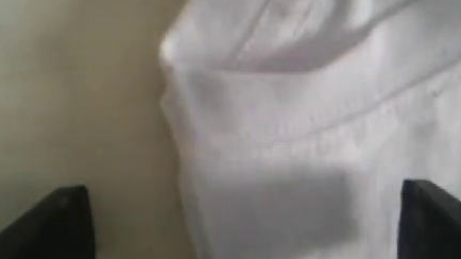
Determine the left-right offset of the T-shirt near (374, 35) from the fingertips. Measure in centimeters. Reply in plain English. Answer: Close to 3.4 cm to the right.
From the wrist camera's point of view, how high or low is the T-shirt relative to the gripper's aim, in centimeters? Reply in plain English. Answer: Looks like 3.6 cm up.
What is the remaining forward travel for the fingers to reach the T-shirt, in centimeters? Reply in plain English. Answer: Close to 2.9 cm.
